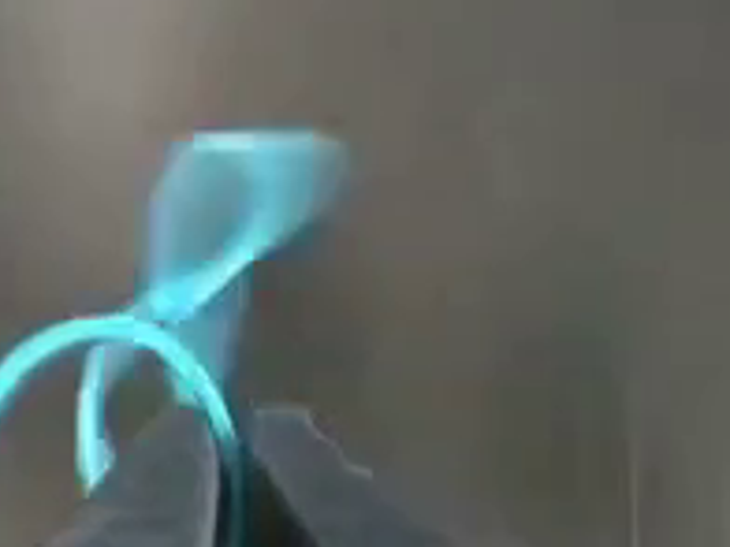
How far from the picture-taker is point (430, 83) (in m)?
0.167

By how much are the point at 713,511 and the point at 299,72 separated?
80 mm

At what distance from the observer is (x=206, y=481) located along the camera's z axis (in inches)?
3.45

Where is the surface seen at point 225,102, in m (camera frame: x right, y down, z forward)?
(-0.019, -0.023, 0.164)

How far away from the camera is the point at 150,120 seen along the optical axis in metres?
0.163

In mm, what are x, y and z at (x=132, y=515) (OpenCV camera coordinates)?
(-16, 16, 80)

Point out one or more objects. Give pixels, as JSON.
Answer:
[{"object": "blue rubber band", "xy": [57, 444]}]

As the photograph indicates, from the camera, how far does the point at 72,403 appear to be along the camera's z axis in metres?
0.160

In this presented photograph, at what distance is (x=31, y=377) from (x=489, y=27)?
7.8 cm

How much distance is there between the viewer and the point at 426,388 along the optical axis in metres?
0.166

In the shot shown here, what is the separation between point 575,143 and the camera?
0.169m

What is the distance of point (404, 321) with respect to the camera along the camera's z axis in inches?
6.52

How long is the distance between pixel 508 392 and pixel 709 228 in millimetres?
34

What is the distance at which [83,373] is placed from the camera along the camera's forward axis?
16.0 cm
